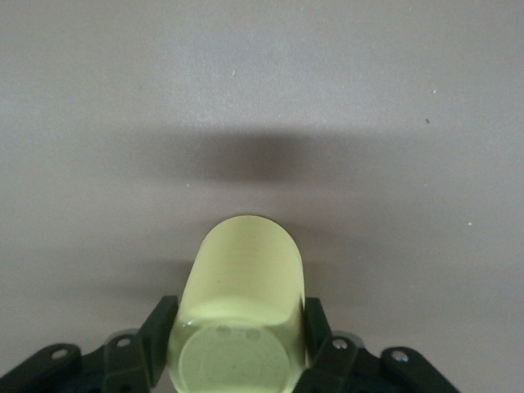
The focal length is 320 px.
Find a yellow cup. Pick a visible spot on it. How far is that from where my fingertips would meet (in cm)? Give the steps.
Where the fingertips would meet: pixel (243, 313), depth: about 16.4 cm
Yellow cup: pixel (237, 337), depth: about 11.8 cm
Ahead = object depth - fingertip depth = 11.8 - 16.4 = -4.6 cm
Right of the fingertips: about 0.1 cm
Down from the fingertips: about -0.7 cm
Total distance = sqrt(ahead^2 + right^2 + down^2) = sqrt((-4.6)^2 + 0.1^2 + (-0.7)^2) = 4.7 cm
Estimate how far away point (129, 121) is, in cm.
18.7
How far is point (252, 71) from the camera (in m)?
0.179
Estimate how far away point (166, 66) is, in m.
0.180
